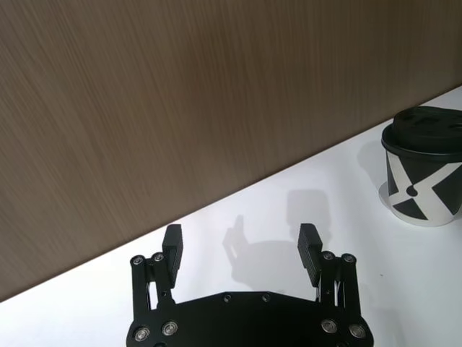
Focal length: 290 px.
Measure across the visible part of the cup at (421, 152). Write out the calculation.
Actual span ~ 12.3 cm
Opposite edges: (421, 106), (421, 225)
Span in the image = 225 - 106 = 119 px
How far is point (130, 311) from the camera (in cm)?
26.5
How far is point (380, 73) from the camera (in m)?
0.48
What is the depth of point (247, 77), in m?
0.37
